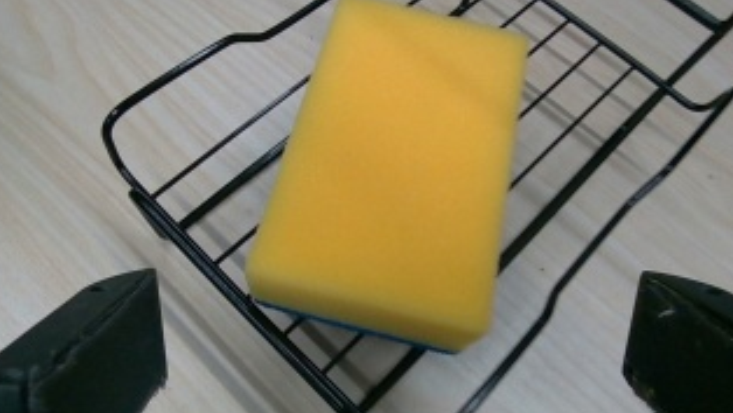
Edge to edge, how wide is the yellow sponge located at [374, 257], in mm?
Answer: Best guess: 68 millimetres.
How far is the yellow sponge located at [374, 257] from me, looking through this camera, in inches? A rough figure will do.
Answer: 6 inches.
